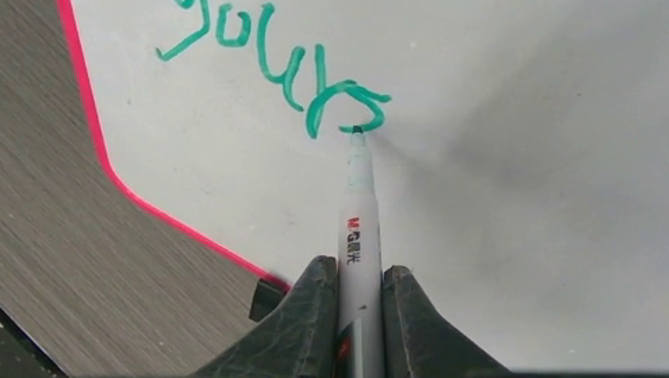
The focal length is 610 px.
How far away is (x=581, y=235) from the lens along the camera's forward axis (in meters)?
0.171

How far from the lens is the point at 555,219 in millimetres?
173

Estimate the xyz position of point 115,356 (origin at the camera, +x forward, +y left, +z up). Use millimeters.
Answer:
(350, 125, -96)

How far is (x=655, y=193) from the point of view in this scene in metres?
0.148

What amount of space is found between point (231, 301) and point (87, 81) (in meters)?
0.139

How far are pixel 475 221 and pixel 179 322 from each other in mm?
209

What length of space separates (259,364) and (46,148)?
31.0 centimetres

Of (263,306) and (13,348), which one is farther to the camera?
(13,348)

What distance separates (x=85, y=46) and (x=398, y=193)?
0.133m

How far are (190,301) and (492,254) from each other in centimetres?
19.7

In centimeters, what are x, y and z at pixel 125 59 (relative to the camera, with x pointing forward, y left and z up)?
(23.0, 7.7, 4.8)

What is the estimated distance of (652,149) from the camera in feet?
0.462

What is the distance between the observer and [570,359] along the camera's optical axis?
0.696 feet

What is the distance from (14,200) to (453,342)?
33.3cm

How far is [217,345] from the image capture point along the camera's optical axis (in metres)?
0.337

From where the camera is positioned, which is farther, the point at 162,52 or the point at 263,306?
the point at 263,306

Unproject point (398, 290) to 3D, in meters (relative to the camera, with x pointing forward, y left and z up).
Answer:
(0.120, -0.013, -0.020)

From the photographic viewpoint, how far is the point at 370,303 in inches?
4.82

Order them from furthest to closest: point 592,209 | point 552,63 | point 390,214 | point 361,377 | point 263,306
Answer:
point 263,306
point 390,214
point 592,209
point 552,63
point 361,377

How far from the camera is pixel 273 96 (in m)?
0.202

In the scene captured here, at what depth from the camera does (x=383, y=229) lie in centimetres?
21.9

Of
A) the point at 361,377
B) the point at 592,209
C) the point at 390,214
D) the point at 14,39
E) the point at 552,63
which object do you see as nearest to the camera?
the point at 361,377

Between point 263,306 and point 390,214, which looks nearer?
point 390,214
